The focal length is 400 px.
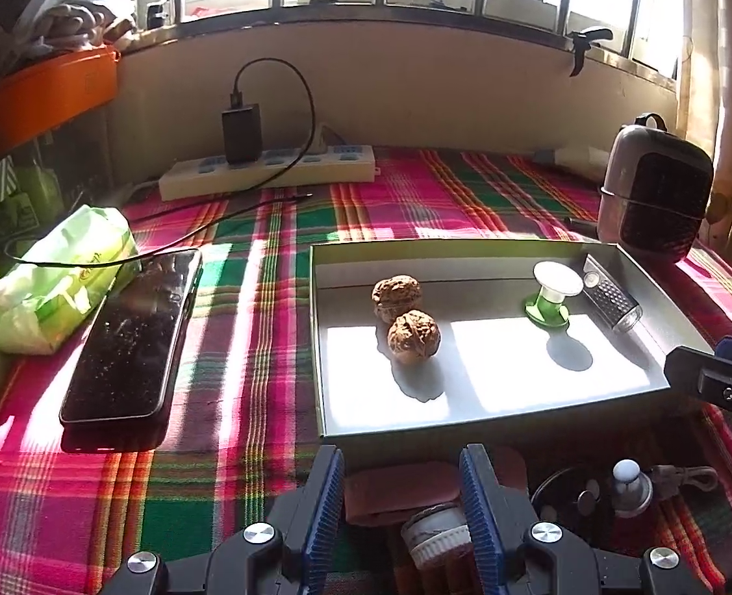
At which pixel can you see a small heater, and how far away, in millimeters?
[655,193], 288 millimeters

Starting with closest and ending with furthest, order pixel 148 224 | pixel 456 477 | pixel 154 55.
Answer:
pixel 456 477 → pixel 148 224 → pixel 154 55

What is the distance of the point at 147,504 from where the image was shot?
0.489ft

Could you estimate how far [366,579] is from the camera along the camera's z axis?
128 mm

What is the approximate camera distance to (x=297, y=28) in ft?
1.472

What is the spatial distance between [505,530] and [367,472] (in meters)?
0.085

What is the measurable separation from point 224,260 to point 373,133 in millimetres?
339

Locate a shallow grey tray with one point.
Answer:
(330, 369)

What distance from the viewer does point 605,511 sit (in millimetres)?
132

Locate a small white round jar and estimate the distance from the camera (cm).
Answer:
(437, 534), 12.1 cm

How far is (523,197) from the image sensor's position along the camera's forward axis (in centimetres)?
43.9

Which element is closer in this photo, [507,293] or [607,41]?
[507,293]

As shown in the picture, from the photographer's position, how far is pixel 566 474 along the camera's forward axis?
0.138 m

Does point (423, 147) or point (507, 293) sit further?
point (423, 147)

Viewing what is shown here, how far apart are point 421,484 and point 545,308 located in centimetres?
16.1

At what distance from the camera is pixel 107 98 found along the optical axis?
390 millimetres

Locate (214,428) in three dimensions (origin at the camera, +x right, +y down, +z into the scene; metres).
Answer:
(-0.078, 0.064, 0.185)

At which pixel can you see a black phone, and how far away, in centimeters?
(132, 343), 21.9 centimeters

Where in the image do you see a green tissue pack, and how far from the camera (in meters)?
(60, 278), 0.233 meters

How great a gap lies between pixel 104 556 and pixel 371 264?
232 millimetres

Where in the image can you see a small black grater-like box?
(612, 297)

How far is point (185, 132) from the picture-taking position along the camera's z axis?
497 mm

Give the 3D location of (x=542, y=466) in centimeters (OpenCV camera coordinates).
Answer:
(8.4, 7.9, 16.6)
